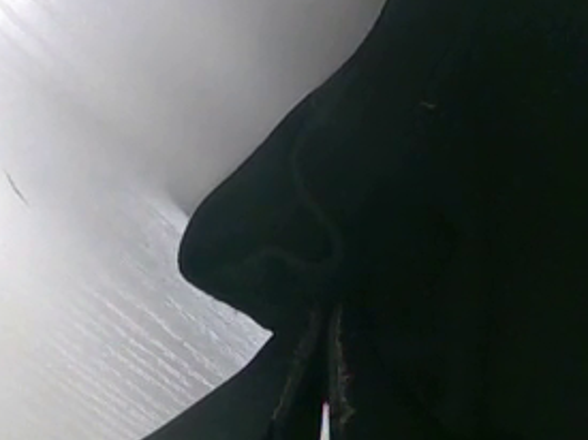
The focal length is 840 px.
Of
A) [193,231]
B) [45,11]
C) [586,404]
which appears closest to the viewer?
[45,11]

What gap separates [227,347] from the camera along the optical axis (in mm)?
163

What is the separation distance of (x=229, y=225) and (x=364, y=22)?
0.042 metres

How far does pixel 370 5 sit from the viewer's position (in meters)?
0.127

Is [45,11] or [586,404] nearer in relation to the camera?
[45,11]

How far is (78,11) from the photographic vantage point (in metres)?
0.126

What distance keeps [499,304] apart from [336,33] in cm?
6.4

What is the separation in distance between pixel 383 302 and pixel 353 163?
0.031 meters

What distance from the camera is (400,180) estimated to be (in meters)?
0.142

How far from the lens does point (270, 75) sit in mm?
133

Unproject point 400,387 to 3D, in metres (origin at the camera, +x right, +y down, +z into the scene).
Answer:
(0.013, 0.020, 0.100)

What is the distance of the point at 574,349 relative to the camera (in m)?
0.169

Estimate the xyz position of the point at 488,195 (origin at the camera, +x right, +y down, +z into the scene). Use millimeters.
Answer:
(35, -4, 147)

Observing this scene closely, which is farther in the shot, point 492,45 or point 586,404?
point 586,404

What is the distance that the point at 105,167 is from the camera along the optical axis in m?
0.140

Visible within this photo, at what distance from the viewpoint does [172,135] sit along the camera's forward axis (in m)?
0.138

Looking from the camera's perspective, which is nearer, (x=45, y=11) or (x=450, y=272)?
(x=45, y=11)

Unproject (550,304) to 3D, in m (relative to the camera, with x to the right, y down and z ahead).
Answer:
(0.051, 0.017, 0.162)

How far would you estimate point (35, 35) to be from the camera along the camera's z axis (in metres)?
0.128

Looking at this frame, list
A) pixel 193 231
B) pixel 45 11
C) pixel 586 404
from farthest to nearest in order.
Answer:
pixel 586 404, pixel 193 231, pixel 45 11

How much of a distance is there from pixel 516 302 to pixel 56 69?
3.69 inches

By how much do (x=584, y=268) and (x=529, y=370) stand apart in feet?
0.088
